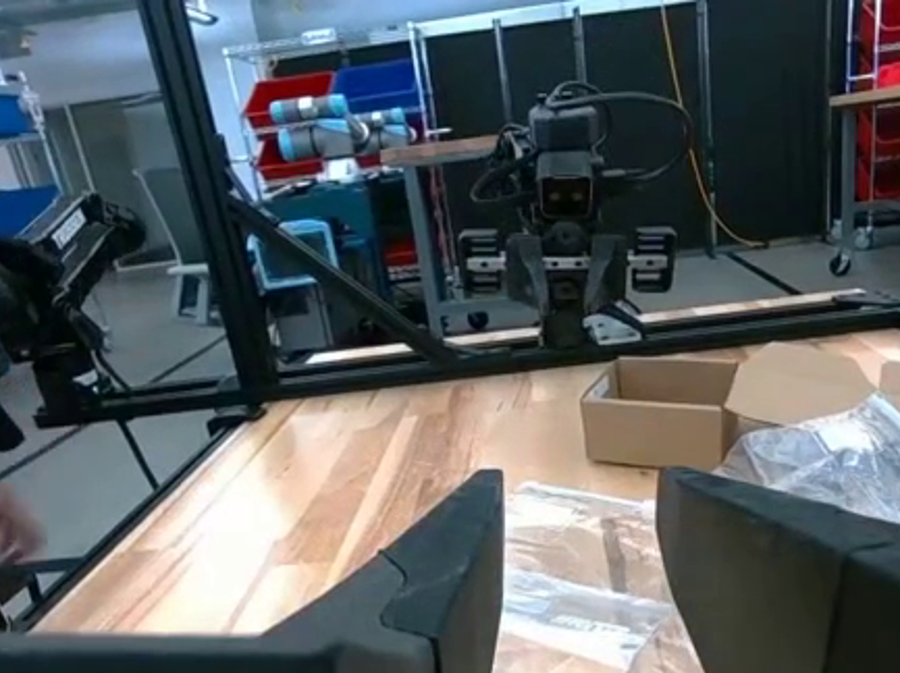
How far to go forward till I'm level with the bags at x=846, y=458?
~225 mm
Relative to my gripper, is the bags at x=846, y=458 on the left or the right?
Right
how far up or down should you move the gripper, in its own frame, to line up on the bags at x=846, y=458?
110 mm down
